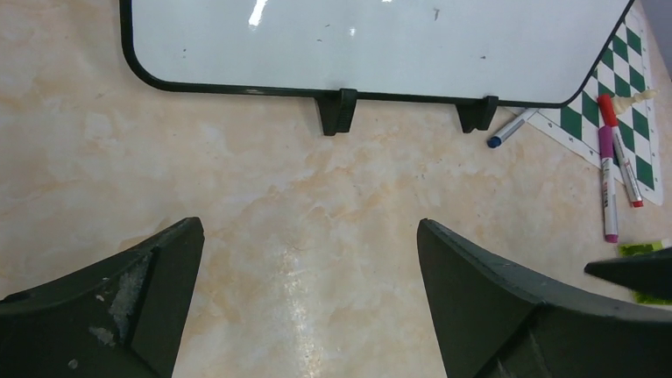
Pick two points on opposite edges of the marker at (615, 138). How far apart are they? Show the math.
Physical size ≈ 14.2 cm
Opposite edges: (602, 95), (638, 207)
Apparent size = √((638 − 602)² + (207 − 95)²) = 118 px
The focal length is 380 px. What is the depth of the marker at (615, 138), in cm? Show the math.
Distance = focal length × physical size / apparent size = 380 × 14.2 / 118 = 45.7 cm
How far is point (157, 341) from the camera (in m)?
0.11
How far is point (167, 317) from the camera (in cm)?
11.5
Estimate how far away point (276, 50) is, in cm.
23.5
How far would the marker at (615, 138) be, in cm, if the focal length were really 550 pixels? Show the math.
Distance = focal length × physical size / apparent size = 550 × 14.2 / 118 = 66.2 cm
